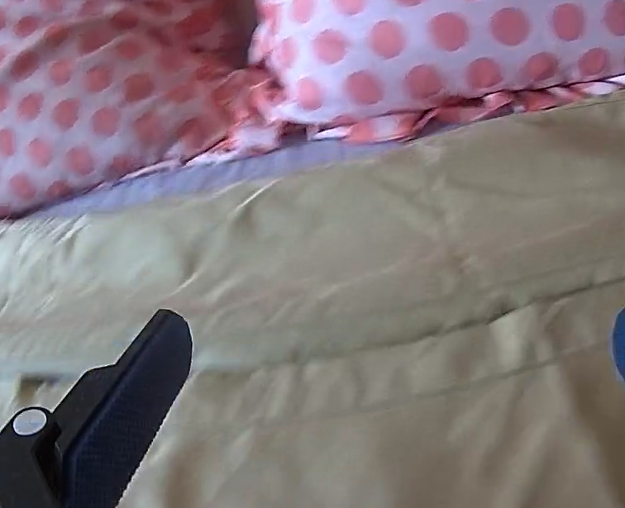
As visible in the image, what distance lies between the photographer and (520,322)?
205 mm

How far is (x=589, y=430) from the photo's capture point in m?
0.16

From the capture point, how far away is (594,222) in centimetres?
23.1

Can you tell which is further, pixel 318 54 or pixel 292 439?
pixel 318 54

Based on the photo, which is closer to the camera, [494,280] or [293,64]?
[494,280]

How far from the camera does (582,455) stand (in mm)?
154

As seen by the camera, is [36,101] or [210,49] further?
[210,49]

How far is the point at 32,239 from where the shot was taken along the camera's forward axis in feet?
1.21

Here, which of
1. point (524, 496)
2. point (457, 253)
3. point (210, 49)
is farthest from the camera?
point (210, 49)

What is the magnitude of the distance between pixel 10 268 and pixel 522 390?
0.36 m

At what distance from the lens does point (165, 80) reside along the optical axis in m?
0.43

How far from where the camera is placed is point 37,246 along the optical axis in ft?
1.18

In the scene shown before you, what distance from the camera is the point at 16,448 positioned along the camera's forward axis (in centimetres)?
6.8

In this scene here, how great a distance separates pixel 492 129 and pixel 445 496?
24.3 cm

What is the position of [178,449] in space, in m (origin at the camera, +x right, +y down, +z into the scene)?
(-0.061, 0.087, 0.209)

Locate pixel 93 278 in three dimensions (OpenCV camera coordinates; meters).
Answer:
(-0.146, 0.021, 0.317)

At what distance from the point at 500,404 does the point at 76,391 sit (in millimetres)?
153

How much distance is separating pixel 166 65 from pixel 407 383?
0.37m

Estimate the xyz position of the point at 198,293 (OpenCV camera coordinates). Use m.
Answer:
(-0.063, 0.023, 0.276)

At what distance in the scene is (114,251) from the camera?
324 millimetres

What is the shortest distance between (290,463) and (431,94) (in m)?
0.28

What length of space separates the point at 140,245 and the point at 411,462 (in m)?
0.22

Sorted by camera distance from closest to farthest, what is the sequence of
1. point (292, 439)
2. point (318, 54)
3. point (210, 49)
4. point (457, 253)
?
point (292, 439), point (457, 253), point (318, 54), point (210, 49)
